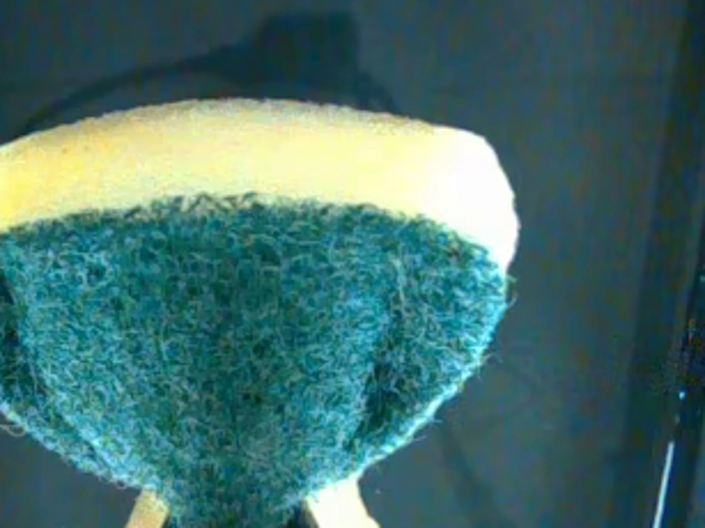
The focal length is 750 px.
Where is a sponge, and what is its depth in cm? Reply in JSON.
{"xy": [207, 267], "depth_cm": 6.2}
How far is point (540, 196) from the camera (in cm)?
16.0
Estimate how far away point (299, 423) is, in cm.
7.0
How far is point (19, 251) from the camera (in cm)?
6.3
